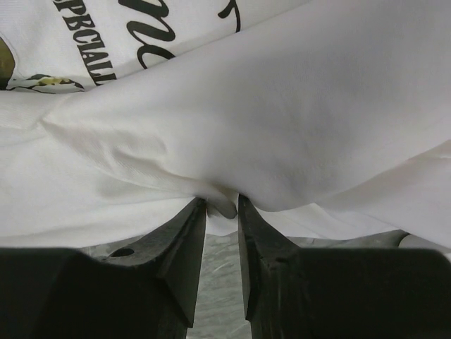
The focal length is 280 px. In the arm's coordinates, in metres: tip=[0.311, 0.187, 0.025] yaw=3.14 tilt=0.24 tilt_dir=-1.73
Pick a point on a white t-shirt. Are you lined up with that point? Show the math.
White t-shirt: pixel (297, 141)
Going straight down, the gripper lands at: (221, 190)
Gap right in the picture: about 0.039 m
Gap up in the picture: about 0.031 m
Picture right, in the arm's axes = (cos(yaw), sin(yaw)) = (cos(3.14), sin(3.14)) = (-1.000, 0.002)
Picture up, in the arm's axes = (-sin(yaw), cos(yaw)) = (-0.002, -1.000)
Move = gap right * picture right + gap up * picture up = 0.039 * (-1.000, 0.002) + 0.031 * (-0.002, -1.000) = (-0.039, -0.031) m
Goal = tip + move = (0.311, 0.187) + (-0.039, -0.031) = (0.272, 0.156) m
Distance to move = sqrt((-0.039)^2 + (-0.031)^2) = 0.050 m
Lined up (within 0.02 m)? 0.050 >= 0.02, so no
